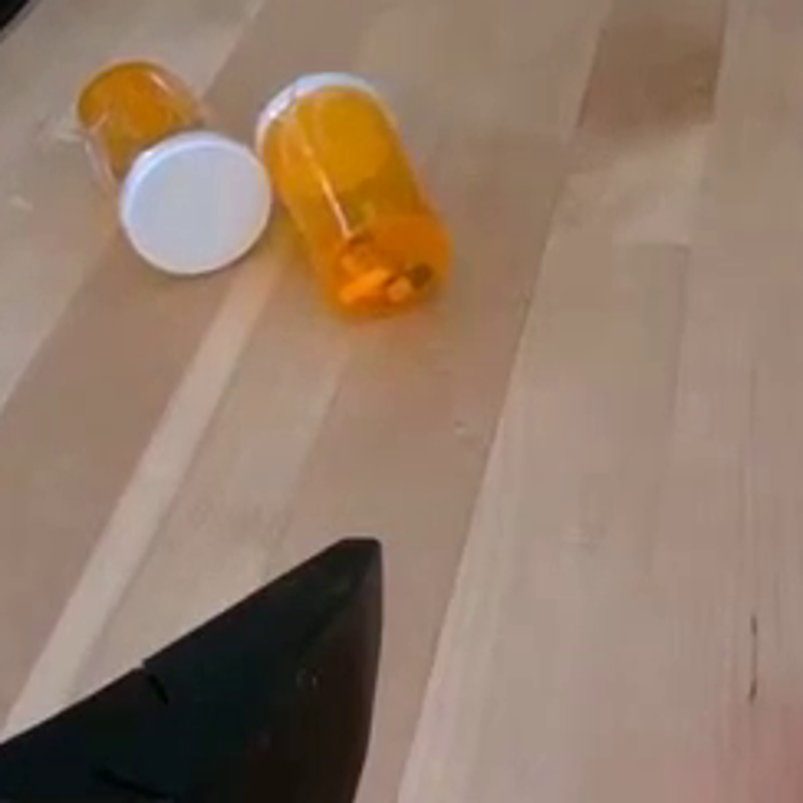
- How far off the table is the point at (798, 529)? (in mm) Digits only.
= 0
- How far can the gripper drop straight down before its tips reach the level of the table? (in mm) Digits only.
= 138
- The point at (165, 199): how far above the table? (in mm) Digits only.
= 30
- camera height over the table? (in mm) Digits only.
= 236
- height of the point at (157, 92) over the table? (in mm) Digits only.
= 40
